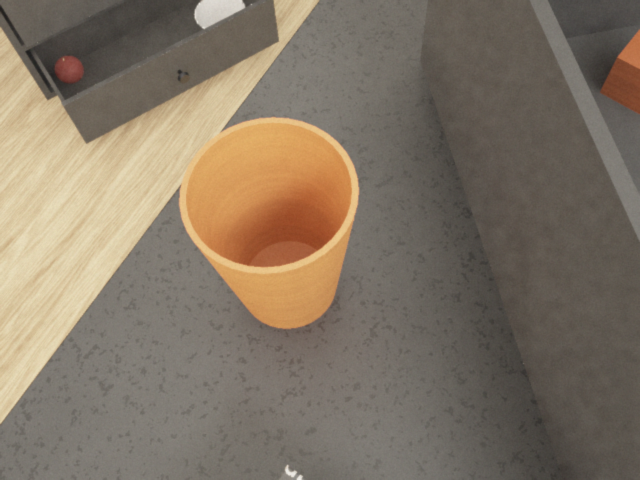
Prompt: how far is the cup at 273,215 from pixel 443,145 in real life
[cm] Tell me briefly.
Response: My estimate is 13.1 centimetres.

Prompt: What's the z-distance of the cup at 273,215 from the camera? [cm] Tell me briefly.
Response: It's about 40.3 centimetres away.

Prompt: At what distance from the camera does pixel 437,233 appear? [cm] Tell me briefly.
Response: I'd say 43.0 centimetres.

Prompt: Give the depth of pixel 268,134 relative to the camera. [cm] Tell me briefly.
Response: Its depth is about 34.5 centimetres.

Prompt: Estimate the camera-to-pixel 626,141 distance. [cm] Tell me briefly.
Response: Maybe 45.0 centimetres.

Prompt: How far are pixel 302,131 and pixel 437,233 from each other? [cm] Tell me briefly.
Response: Best guess: 13.2 centimetres.

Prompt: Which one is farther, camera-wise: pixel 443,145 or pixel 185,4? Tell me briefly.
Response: Looks like pixel 185,4.

